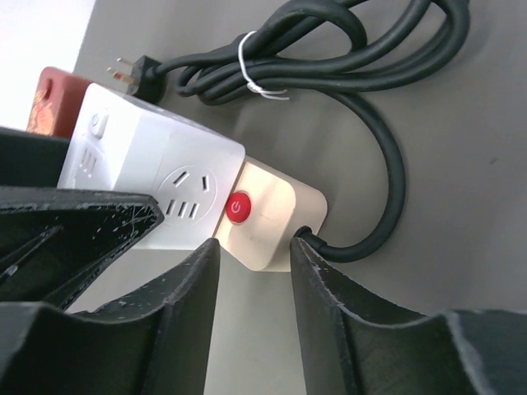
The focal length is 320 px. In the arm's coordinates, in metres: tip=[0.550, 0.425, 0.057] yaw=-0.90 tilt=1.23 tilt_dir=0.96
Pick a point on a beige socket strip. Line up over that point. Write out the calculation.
Beige socket strip: at (268, 218)
Spot straight below the gripper: (257, 244)
Offset right in the picture: about 0.007 m
Offset up in the picture: about 0.011 m
Picture right, in the arm's axes = (cos(yaw), sin(yaw)) = (cos(-0.90), sin(-0.90)) = (0.622, -0.783)
Picture up, in the arm's axes = (-sin(yaw), cos(yaw)) = (0.783, 0.622)
Move = offset right * picture right + offset up * picture up = 0.007 * (0.622, -0.783) + 0.011 * (0.783, 0.622) = (0.013, 0.001) m
Target = tip + move = (0.550, 0.425) + (0.013, 0.001) = (0.563, 0.426) m
Distance to move = sqrt(0.013^2 + 0.001^2) = 0.013 m
Lined up before moving (within 0.02 m)? 0.013 < 0.02, so yes
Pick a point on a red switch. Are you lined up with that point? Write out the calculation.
Red switch: at (238, 206)
Spot straight below the gripper: (257, 244)
Offset right in the picture: about -0.010 m
Offset up in the picture: about 0.018 m
Picture right, in the arm's axes = (cos(yaw), sin(yaw)) = (cos(-0.90), sin(-0.90)) = (0.622, -0.783)
Picture up, in the arm's axes = (-sin(yaw), cos(yaw)) = (0.783, 0.622)
Move = offset right * picture right + offset up * picture up = -0.010 * (0.622, -0.783) + 0.018 * (0.783, 0.622) = (0.008, 0.019) m
Target = tip + move = (0.550, 0.425) + (0.008, 0.019) = (0.558, 0.444) m
Distance to move = sqrt(0.008^2 + 0.019^2) = 0.021 m
Lined up (within 0.02 m)? 0.021 >= 0.02, so no
